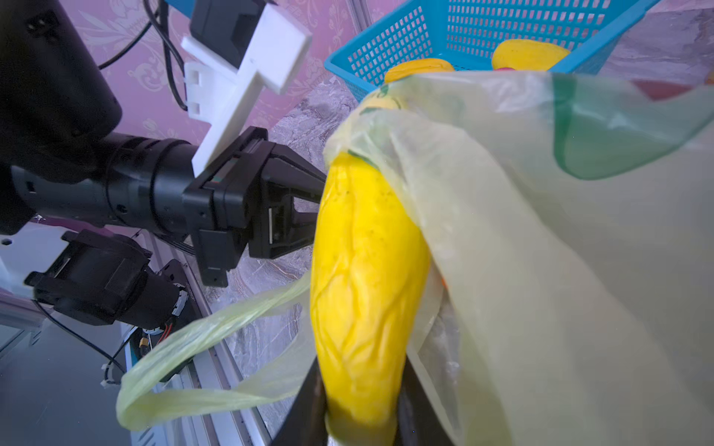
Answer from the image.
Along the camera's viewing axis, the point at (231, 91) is 5.1 inches out.
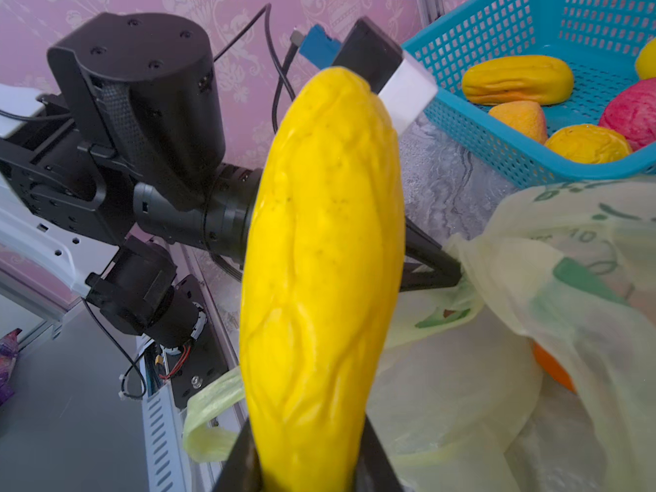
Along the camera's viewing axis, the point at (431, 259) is 7.9 inches out.
